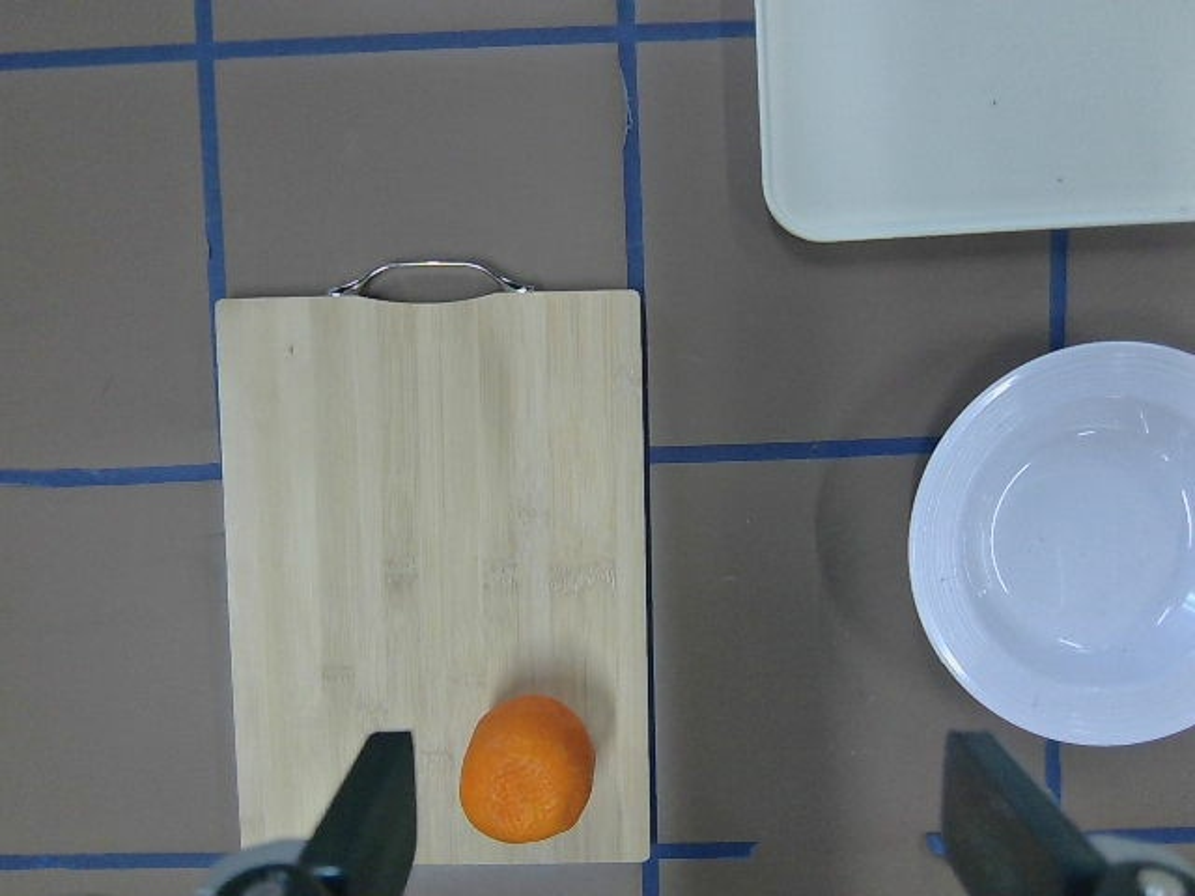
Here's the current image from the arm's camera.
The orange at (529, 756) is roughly 6.9 cm across.
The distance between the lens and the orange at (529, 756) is 45.0 cm.
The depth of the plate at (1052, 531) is 50.3 cm.
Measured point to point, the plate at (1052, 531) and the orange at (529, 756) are 32.5 cm apart.
